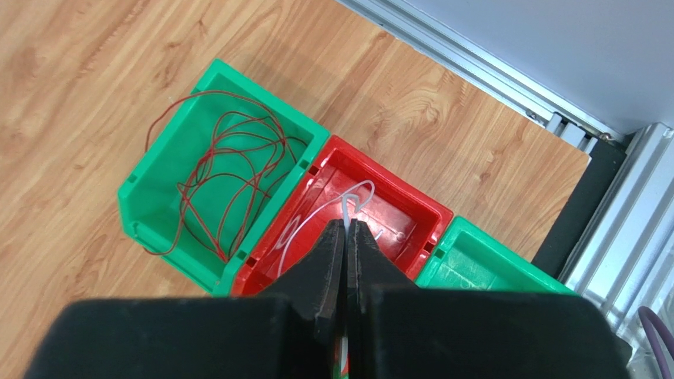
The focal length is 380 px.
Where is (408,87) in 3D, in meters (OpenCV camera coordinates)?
(0.075, -0.108, 0.399)

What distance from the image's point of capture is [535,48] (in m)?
0.394

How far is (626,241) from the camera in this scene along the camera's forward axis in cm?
37.4

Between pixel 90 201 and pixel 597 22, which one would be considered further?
pixel 90 201

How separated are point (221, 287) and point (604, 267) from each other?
371 millimetres

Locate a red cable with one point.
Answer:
(226, 181)

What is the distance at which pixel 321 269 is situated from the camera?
0.097m

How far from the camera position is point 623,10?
299 millimetres

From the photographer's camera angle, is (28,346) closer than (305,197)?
No

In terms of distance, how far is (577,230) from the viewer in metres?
0.394

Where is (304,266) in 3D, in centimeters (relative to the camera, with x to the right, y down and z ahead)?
(-0.8, 2.0, 9.9)

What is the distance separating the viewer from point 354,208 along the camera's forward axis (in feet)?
1.217

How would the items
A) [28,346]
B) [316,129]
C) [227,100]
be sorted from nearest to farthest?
[316,129] → [227,100] → [28,346]

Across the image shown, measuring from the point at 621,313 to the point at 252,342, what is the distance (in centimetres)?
45.5

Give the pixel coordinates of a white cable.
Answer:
(314, 213)

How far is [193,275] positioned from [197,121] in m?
0.140

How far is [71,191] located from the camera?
0.397 metres

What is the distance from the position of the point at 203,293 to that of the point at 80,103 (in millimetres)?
242

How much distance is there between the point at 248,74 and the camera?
0.405 m
